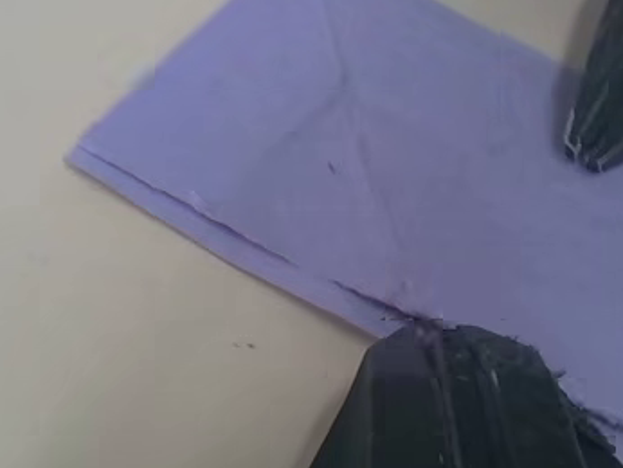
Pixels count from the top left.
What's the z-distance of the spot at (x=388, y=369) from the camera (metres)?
0.07
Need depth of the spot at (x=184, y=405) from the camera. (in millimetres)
93
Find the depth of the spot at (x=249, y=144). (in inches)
4
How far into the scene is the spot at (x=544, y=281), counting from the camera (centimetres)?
10
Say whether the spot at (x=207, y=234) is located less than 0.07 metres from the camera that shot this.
No.
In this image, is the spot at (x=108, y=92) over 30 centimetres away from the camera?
No.
